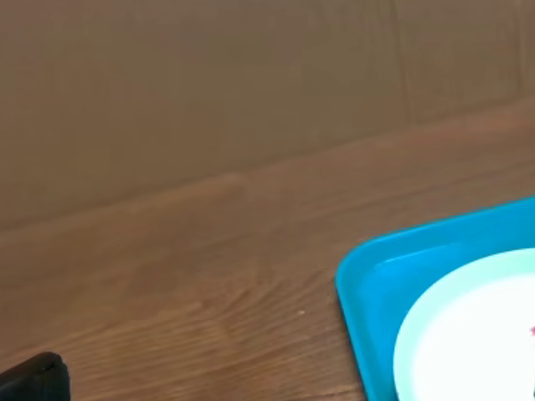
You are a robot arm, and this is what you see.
Query: 11 inches forward along the gripper axis — would that still leave it short of the blue-white plate at (496, 356)? Return JSON.
Result: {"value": false}
Query: What's the sideways correction so the jaws line up with the blue-white plate at (496, 356)? In inches, please. Round it. Return JSON. Positive means right.
Result: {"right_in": 4}
